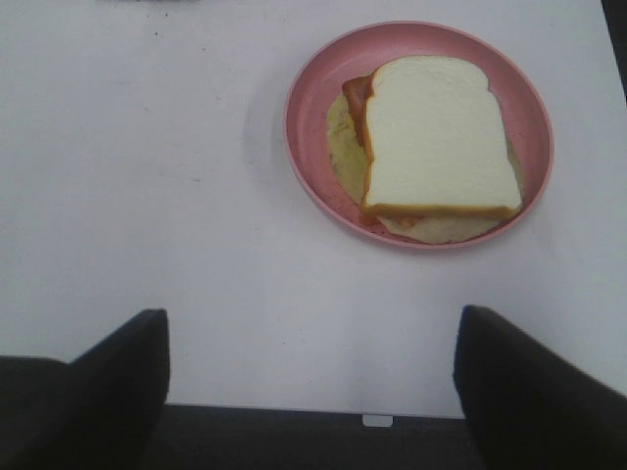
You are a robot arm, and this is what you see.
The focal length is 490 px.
How much reach is still needed along the approach axis to get level with the round pink plate at pixel (314, 88) (centimetres)? Answer in a sentence.
Measured along the approach axis, the fingertips are short of the round pink plate at pixel (314, 88) by 32.5 centimetres.
left or right of the jaws: the sandwich at pixel (435, 136)
Answer in a sentence.
In the photo, the sandwich at pixel (435, 136) is found to the right of the gripper.
If the end effector travels 35 centimetres straight along where it's pointed, does it stop short of the sandwich at pixel (435, 136)?
no
With depth held fixed, what translation aligns the gripper with the round pink plate at pixel (314, 88) (centimetres)? Answer in a sentence.
The sideways and vertical offset from the gripper's axis to the round pink plate at pixel (314, 88) is 0.8 centimetres to the right and 2.6 centimetres up.
